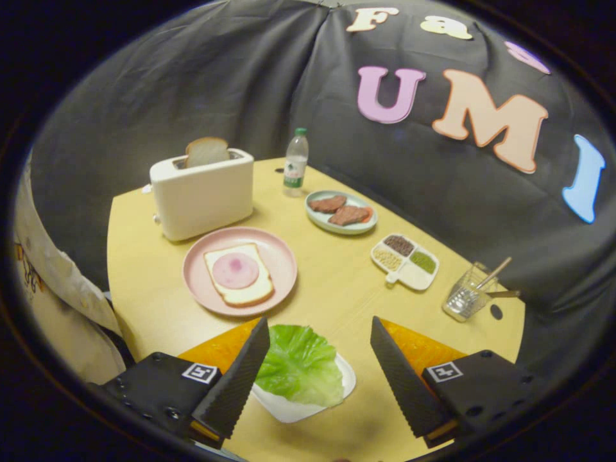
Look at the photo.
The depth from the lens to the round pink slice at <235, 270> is 337 mm.
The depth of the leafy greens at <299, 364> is 219 mm.
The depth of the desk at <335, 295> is 359 mm.
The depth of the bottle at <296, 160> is 537 mm.
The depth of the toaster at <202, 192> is 354 mm.
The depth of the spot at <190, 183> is 326 mm.
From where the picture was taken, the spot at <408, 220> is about 685 mm away.
